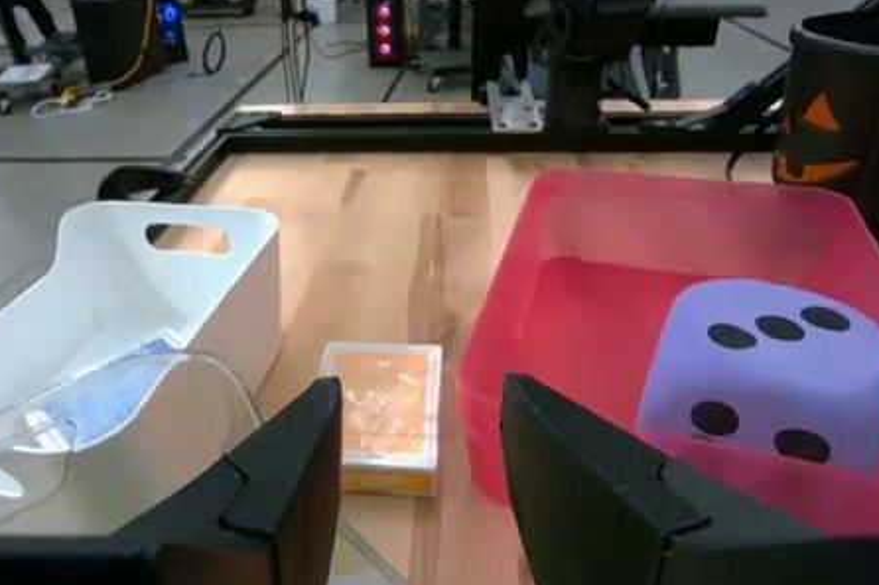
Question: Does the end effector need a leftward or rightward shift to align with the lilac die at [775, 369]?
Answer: The lilac die at [775, 369]? right.

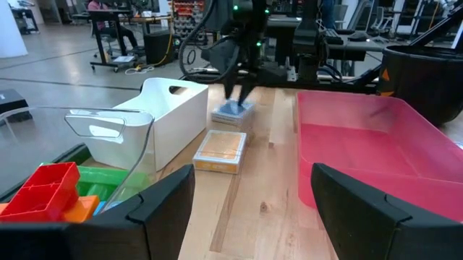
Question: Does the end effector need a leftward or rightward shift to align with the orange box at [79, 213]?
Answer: The orange box at [79, 213]? left.

